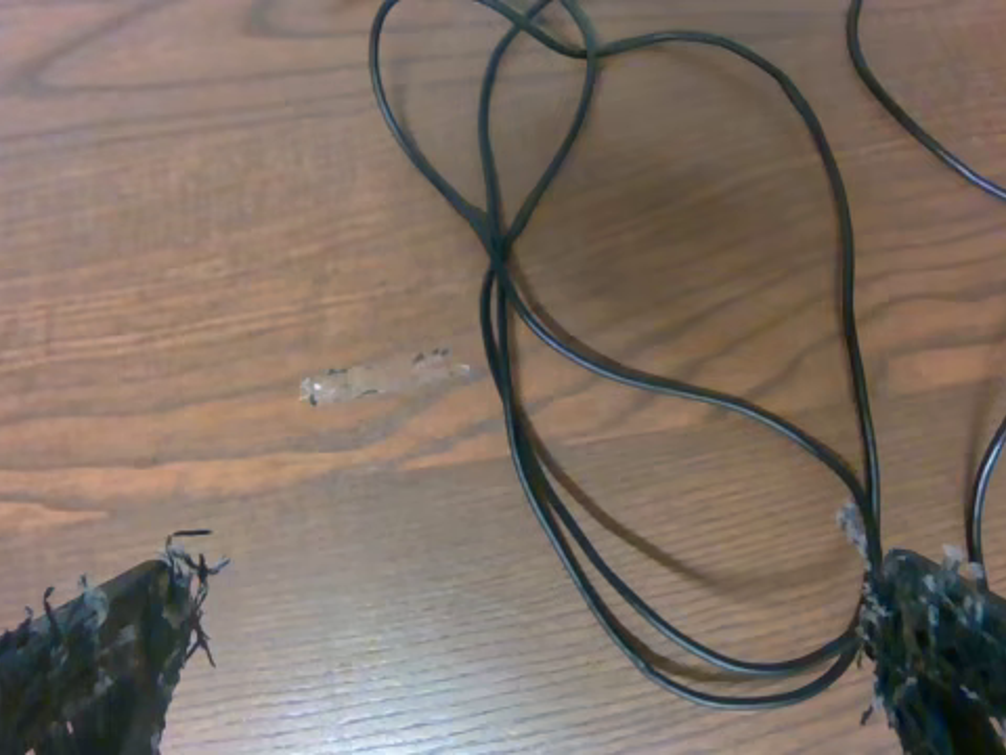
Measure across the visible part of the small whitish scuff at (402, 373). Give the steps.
Physical size ~ 7.9 cm
Opposite edges: (299, 394), (462, 362)
Size in the image = sqrt((462 - 299)**2 + (394 - 362)**2) = 166 px
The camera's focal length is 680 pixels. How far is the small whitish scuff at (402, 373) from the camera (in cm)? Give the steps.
Depth = focal length * physical size / size in the image = 680 * 7.9 / 166 = 32.4 cm
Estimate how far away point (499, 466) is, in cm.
31.1
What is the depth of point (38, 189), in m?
0.358
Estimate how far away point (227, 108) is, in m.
0.363
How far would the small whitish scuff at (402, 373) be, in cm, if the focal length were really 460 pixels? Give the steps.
Depth = focal length * physical size / size in the image = 460 * 7.9 / 166 = 21.9 cm
